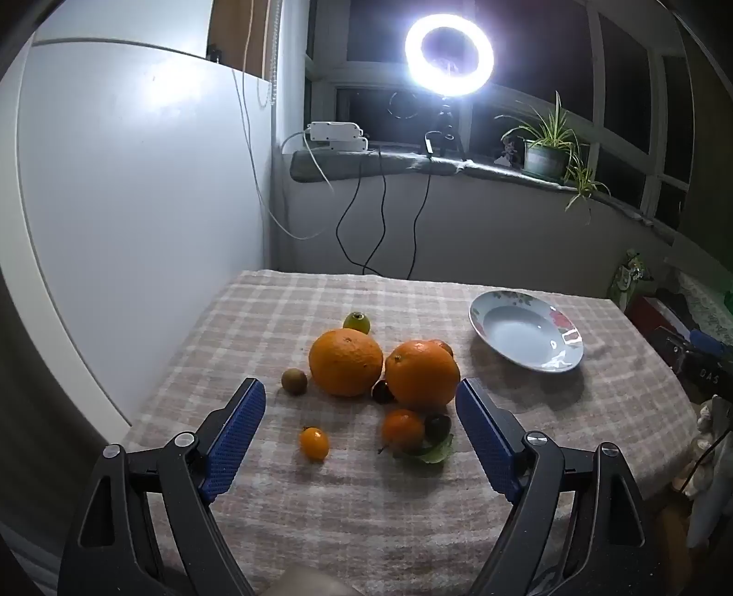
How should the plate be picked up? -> Grip the rim gently and keep it level.
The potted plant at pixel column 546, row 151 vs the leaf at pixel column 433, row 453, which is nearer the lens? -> The leaf.
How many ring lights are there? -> There is one ring light.
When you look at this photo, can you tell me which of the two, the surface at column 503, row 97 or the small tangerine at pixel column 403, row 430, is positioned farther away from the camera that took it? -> The surface at column 503, row 97.
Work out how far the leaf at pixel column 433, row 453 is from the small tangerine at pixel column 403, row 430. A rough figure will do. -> Approximately 3 centimeters.
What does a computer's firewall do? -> Filters network traffic
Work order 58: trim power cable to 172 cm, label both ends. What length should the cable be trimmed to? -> The cable should be trimmed to 172 cm.
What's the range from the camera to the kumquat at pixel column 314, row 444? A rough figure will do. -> Approximately 21 centimeters.
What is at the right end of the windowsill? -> It is a green plant in a pot.
